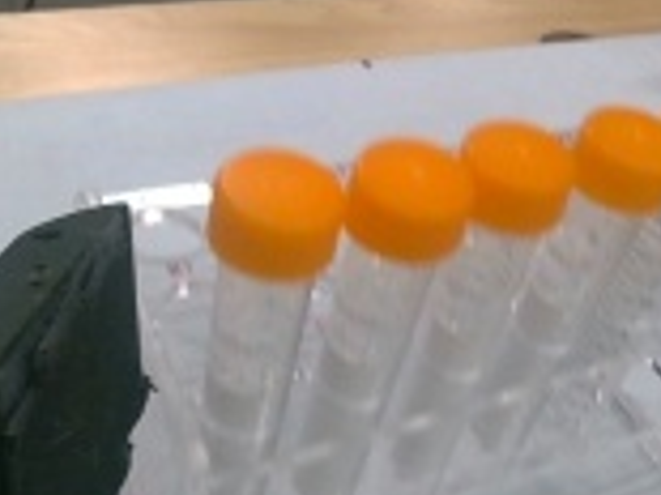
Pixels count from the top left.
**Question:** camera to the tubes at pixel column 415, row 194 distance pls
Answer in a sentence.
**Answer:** The depth is 5.8 inches.

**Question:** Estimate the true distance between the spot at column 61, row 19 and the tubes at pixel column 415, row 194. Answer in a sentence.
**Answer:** It's about 13.4 inches.

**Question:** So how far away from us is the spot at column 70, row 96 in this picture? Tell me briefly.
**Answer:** 14.3 inches or so.

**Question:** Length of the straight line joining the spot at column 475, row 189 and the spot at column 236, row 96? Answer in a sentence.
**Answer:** My estimate is 9.4 inches.

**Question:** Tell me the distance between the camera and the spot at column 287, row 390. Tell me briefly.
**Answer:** 7.0 inches or so.

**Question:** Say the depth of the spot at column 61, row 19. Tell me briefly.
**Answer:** Somewhere near 17.4 inches.

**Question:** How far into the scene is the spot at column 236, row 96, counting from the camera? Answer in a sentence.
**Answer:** The camera is 15.0 inches from the spot at column 236, row 96.

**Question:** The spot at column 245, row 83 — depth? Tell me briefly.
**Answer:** Depth: 15.4 inches.

